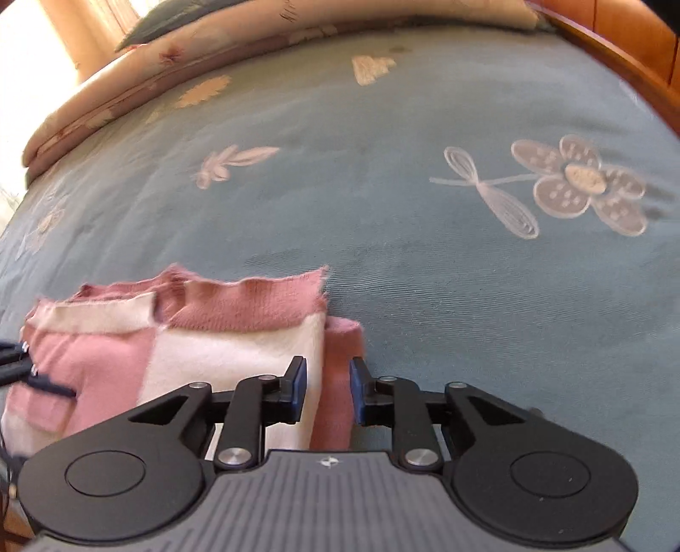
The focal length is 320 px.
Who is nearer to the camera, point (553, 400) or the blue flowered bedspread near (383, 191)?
Pretty sure it's point (553, 400).
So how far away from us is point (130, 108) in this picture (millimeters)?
It's roughly 721 mm from the lens.
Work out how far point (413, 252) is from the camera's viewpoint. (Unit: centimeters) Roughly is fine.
Roughly 25 cm.
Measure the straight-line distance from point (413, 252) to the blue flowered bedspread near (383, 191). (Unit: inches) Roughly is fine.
Around 3 in, point to point.
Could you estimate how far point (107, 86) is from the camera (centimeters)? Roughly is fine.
Looks like 64 cm.
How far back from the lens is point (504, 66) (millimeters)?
I'd estimate 394 mm.
